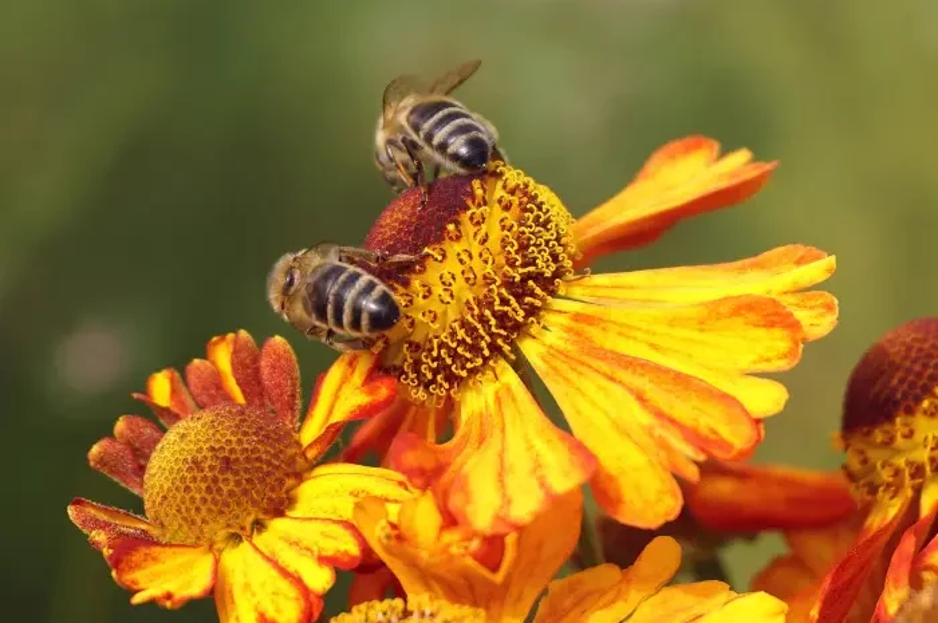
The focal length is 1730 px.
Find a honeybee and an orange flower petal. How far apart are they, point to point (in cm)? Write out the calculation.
Honeybee: at (334, 294), depth ≈ 14.0 cm
Orange flower petal: at (726, 282), depth ≈ 14.6 cm
Offset across the image ≈ 3.3 cm
Depth offset = 14.6 - 14.0 = 0.6 cm
Distance = √(offset across the image² + depth offset²) = √(3.3² + 0.6²) = 3.4 cm
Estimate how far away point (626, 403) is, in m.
0.132
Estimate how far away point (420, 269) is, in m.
0.144
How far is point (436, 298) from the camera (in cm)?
14.3
